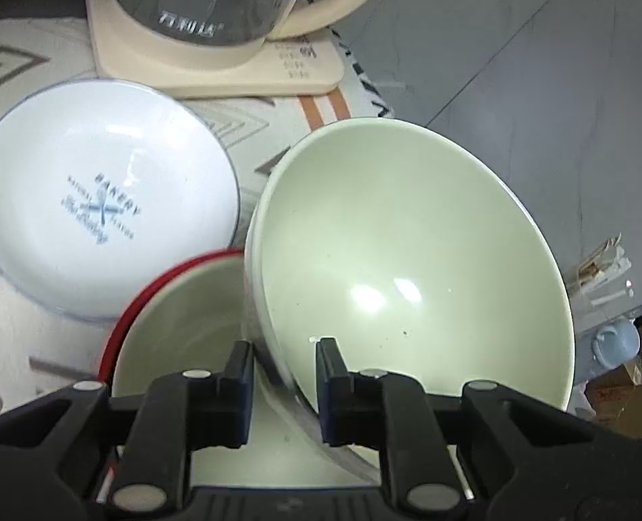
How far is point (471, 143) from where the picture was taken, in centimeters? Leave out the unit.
101.6

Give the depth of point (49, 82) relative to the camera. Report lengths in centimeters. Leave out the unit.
31.3

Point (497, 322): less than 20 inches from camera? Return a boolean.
true

